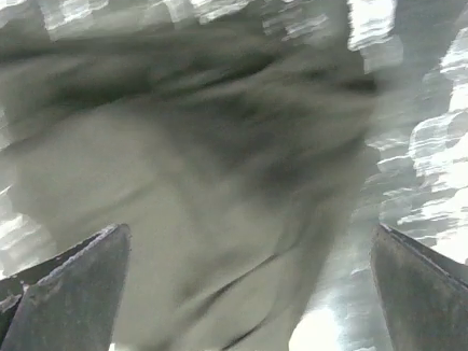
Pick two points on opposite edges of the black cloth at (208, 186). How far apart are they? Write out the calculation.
Actual size ≈ 26.4 cm
Edges: (10, 190), (361, 184)
Size in the image = sqrt((361 - 10)^2 + (190 - 184)^2) = 351 px
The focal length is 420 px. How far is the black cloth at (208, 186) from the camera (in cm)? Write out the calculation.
Distance = focal length * actual size / size in the image = 420 * 26.4 / 351 = 31.6 cm
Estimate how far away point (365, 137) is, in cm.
27.9
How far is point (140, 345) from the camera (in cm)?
38.2
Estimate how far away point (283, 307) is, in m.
0.346
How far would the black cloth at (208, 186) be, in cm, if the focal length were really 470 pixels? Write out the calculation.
Distance = focal length * actual size / size in the image = 470 * 26.4 / 351 = 35.4 cm
